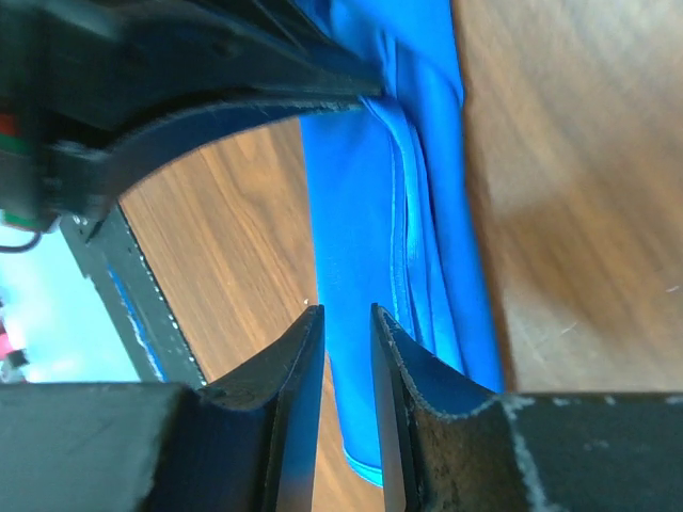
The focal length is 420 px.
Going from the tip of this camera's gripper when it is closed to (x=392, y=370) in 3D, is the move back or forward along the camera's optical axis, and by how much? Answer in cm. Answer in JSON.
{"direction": "back", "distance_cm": 5.7}

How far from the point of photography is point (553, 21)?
13.6 centimetres

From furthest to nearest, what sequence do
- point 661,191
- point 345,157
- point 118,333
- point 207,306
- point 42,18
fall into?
1. point 118,333
2. point 207,306
3. point 345,157
4. point 661,191
5. point 42,18

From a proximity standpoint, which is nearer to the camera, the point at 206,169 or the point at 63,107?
the point at 63,107

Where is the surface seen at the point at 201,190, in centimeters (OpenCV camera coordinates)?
(-10.0, -4.9, 28.1)

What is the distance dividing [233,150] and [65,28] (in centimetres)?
18.0

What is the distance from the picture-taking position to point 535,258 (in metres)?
0.159

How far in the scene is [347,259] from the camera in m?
0.198

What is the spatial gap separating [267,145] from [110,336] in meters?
0.328

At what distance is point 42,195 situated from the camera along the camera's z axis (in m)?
0.095

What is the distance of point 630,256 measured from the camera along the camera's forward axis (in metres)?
0.140

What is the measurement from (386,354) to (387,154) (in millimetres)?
101

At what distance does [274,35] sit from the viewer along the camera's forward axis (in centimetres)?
13.7

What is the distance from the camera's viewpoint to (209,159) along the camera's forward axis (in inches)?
10.48

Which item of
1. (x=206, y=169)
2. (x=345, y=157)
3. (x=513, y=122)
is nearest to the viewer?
(x=513, y=122)

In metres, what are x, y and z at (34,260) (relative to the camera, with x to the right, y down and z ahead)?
(-0.404, -0.002, 0.531)

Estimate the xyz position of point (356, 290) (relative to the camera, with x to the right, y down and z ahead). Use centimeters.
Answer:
(0.3, 1.3, 20.3)

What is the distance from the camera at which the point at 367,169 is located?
0.600ft

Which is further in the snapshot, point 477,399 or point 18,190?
point 18,190

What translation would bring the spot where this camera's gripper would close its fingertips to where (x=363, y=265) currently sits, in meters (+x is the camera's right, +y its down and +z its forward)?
(0.008, -0.017, 0.045)

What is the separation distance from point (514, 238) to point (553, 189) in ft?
0.075

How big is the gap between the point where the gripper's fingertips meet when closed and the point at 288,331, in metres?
0.038

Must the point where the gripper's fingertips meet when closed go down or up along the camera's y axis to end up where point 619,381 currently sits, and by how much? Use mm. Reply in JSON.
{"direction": "down", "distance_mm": 26}

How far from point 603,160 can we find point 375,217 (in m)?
0.089

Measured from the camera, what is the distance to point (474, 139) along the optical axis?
0.161 meters

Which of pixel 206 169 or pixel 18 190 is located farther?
pixel 206 169

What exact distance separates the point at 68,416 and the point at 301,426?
0.067 m
